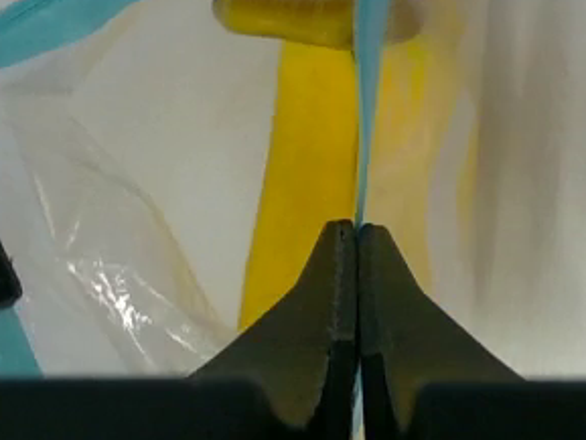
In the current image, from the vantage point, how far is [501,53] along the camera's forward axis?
29.0cm

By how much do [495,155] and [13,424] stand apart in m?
0.279

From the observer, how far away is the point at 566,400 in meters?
0.034

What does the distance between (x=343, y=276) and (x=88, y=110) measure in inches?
14.31

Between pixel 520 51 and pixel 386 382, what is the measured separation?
0.233 metres

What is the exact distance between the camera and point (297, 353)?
0.089m

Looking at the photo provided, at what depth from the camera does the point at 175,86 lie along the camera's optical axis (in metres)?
0.404

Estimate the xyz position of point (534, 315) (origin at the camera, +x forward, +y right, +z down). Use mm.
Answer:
(299, 92, 36)

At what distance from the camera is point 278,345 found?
0.300ft

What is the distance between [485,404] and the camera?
0.034 m

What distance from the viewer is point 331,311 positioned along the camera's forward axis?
103 mm

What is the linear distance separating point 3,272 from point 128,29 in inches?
10.18

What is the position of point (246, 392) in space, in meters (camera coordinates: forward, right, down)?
(0.040, -0.002, 0.008)

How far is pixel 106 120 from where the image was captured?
1.460 feet

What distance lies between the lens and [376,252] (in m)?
0.127

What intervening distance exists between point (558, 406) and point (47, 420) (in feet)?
0.072

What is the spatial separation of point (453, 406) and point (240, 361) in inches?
2.11

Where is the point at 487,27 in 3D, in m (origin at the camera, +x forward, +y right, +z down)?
(0.292, 0.074, -0.073)
